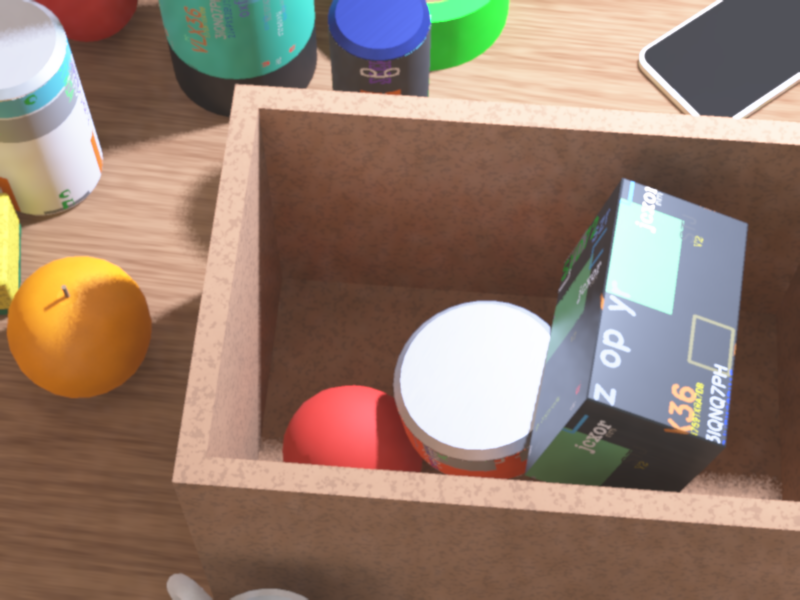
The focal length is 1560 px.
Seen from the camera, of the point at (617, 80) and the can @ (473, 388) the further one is the point at (617, 80).
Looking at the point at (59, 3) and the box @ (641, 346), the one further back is the point at (59, 3).
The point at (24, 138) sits 82.8 centimeters from the camera.
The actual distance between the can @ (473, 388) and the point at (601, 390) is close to 10.7 centimeters.
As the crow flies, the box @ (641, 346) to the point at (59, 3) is 43.5 centimeters.
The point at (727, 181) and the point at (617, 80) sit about 20.8 centimeters from each other.
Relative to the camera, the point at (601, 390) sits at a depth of 64.7 centimeters.
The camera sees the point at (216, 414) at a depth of 67.0 centimeters.
